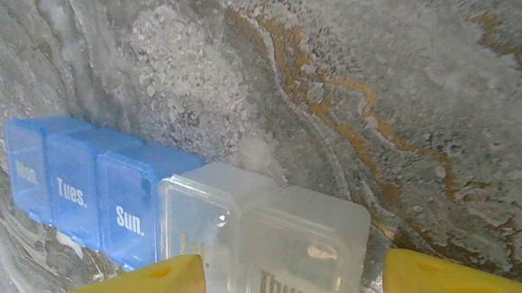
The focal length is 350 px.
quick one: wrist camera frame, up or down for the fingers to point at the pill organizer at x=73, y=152 Shift up.
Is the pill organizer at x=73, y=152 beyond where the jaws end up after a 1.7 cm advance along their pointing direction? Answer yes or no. yes
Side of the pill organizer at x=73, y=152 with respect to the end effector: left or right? Left, as far as I can tell.
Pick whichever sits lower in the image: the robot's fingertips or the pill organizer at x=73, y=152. The robot's fingertips are lower in the image.
